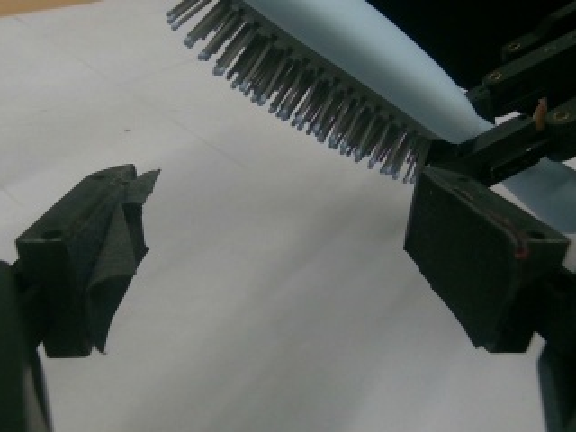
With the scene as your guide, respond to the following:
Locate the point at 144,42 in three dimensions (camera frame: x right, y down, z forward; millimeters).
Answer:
(-135, -164, 357)

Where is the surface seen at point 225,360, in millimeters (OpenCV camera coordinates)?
(-28, 64, 170)

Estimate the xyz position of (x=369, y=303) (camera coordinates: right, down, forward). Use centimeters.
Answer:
(4.3, 4.6, 21.2)

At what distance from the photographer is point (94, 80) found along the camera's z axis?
0.296 m

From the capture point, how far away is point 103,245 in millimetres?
81

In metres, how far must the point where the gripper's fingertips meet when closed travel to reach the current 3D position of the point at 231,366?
0.096

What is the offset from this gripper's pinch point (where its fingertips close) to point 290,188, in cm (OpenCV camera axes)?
(0.6, -1.4, 15.4)

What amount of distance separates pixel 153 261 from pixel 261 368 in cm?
7.6

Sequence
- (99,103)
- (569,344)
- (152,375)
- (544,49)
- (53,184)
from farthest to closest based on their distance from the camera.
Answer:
(99,103), (53,184), (544,49), (152,375), (569,344)

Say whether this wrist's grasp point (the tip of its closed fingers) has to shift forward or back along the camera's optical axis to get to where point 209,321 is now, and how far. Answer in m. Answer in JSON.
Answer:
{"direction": "forward", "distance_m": 0.074}

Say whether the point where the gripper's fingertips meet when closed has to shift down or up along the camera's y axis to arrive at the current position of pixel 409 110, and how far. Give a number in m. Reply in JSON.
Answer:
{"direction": "up", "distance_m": 0.035}

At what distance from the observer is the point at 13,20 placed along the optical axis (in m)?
0.332

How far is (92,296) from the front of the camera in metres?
0.075

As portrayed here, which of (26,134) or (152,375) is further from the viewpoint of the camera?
(26,134)

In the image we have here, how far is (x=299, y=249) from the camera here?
22.6 centimetres

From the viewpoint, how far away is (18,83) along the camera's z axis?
27.0 centimetres

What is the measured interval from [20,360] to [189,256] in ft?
0.506

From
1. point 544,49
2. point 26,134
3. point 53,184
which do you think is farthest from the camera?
point 26,134

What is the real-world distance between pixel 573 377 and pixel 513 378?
0.155 metres

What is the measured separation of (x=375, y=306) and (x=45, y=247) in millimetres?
175

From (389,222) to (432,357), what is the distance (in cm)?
9.1

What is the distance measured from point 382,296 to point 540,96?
0.121 metres

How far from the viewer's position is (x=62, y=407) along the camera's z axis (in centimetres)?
14.1

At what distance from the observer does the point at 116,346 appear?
6.37 inches

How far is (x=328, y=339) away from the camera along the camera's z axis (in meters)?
0.191

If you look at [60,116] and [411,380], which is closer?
[411,380]

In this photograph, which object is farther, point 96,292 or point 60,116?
point 60,116
